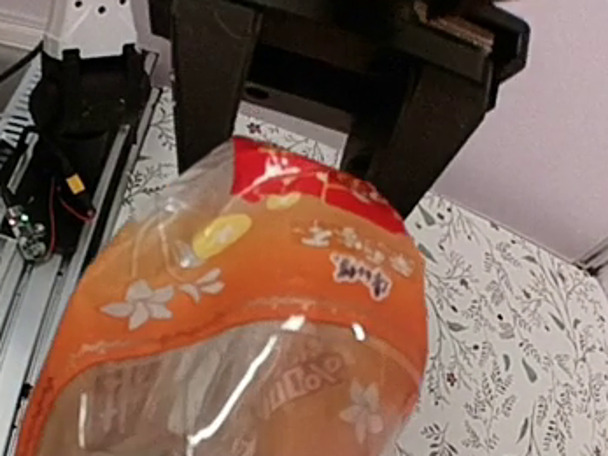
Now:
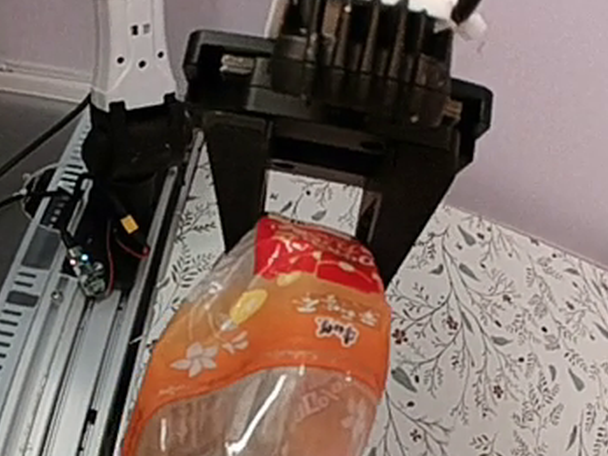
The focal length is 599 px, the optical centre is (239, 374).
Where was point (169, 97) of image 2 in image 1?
[128, 48]
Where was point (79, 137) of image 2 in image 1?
[27, 87]
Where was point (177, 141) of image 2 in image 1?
[133, 96]
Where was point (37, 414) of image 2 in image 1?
out of view
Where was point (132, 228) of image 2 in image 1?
[78, 189]
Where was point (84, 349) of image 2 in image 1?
[21, 318]
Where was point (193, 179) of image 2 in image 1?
[145, 138]
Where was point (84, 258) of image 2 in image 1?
[25, 218]
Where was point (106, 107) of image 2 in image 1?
[58, 55]
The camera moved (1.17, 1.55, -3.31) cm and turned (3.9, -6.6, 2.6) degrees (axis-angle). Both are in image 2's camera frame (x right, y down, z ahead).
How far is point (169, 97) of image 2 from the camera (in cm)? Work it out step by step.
Same point in image 1: (128, 48)
Lens distortion: too large to triangulate
Depth: about 45.9 cm
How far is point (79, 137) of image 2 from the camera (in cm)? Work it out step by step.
Same point in image 1: (27, 87)
Lens distortion: too large to triangulate
Depth: about 63.1 cm
